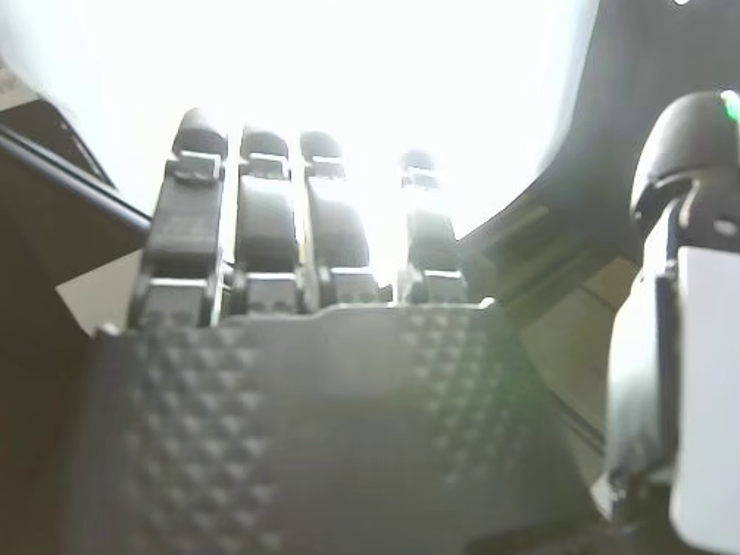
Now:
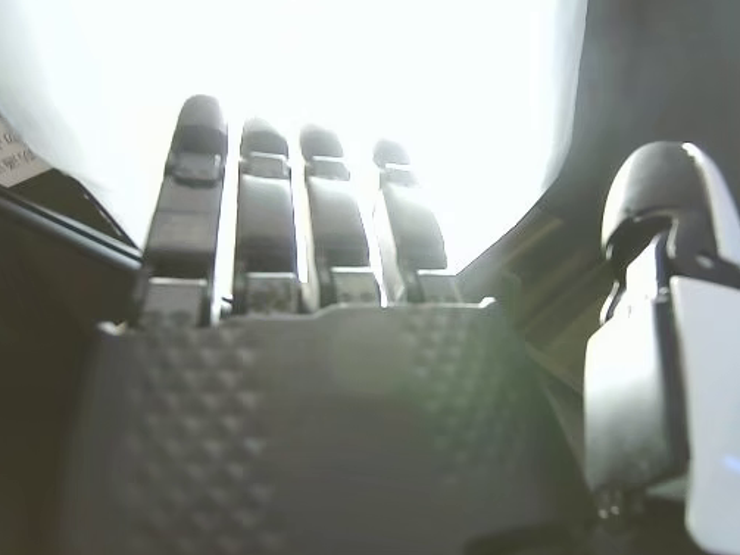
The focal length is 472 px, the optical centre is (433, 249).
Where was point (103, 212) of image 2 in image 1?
[81, 145]
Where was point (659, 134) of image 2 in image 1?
hidden
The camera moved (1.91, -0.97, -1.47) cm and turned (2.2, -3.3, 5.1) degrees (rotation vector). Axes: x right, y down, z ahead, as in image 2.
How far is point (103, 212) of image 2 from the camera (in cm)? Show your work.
Match in image 1: (81, 145)
Lens distortion: too large to triangulate
Depth by eye: about 35.1 cm
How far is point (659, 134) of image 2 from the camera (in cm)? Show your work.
Match in image 1: hidden, so can't triangulate
Depth by eye: about 74.2 cm
